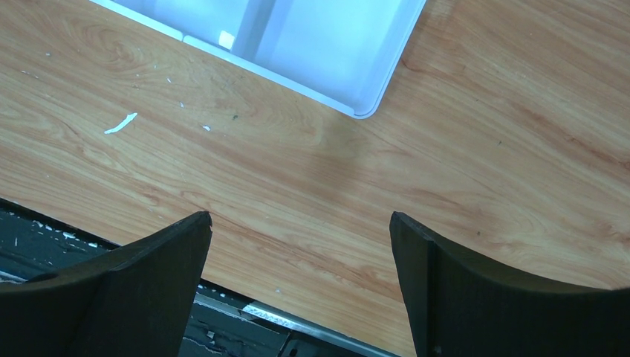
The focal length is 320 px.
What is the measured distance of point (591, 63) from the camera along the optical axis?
0.24 m

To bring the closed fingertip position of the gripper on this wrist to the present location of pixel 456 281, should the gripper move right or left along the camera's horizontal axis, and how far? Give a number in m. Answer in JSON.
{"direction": "right", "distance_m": 0.043}

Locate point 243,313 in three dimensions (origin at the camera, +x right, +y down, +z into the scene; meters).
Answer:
(-0.068, 0.136, 0.315)

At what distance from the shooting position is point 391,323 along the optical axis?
312 millimetres

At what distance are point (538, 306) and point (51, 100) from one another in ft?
1.10

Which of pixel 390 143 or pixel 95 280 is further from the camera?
pixel 390 143

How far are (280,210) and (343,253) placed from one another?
0.07 metres

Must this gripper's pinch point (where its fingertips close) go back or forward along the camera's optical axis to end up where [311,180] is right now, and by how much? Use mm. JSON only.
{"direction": "forward", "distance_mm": 124}

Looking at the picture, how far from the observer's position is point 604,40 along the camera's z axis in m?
0.24

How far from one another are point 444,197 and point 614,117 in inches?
5.71

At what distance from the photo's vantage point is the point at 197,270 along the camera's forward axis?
133 mm

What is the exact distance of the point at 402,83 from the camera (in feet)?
0.82

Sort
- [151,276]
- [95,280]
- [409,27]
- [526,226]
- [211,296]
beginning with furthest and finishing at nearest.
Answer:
[211,296] > [526,226] > [409,27] > [151,276] > [95,280]

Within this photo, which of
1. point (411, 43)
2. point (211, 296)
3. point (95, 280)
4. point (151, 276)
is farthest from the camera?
point (211, 296)

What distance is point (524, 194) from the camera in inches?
10.72

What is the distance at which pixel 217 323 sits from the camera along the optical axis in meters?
0.32

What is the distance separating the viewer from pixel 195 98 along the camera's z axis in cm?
25.6

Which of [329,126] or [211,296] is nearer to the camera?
[329,126]

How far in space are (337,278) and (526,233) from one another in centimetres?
17.4

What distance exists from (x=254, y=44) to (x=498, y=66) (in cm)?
18.7

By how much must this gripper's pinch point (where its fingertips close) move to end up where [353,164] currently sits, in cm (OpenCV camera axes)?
(4.0, -3.0, 11.9)

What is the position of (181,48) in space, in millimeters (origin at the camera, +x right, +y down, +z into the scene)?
(-101, -99, 245)

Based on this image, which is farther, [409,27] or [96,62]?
[96,62]

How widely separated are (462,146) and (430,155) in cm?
2.7

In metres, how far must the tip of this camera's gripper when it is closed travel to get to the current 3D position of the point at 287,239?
0.15

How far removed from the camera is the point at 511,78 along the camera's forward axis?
0.25m

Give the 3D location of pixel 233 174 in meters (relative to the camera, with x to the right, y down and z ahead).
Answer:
(-0.067, -0.002, 0.272)
